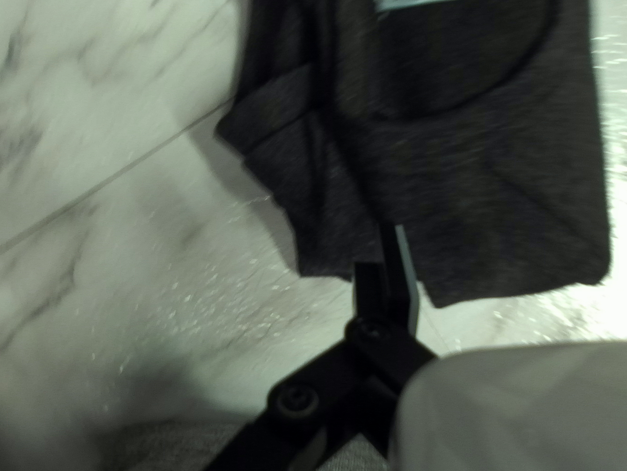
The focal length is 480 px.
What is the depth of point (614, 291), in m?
0.297
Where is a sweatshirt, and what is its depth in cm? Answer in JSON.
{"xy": [473, 192], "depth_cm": 21.8}
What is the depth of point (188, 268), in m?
0.289
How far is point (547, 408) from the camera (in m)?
0.071
